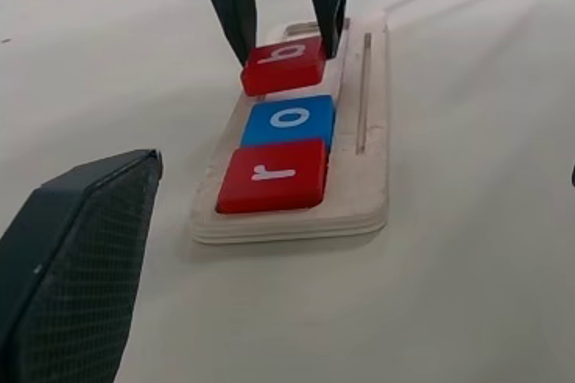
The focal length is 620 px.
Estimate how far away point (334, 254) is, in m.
0.178
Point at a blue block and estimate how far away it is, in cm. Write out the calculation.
Position in the image: (306, 117)
Opposite edges: (248, 121), (334, 121)
Apparent span = 334 - 248 = 86 px
Actual span ≈ 3.2 cm
Distance = focal length * actual span / apparent span = 620 * 3.2 / 86 = 23.1 cm
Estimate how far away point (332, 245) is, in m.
0.181
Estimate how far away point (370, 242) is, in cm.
18.0
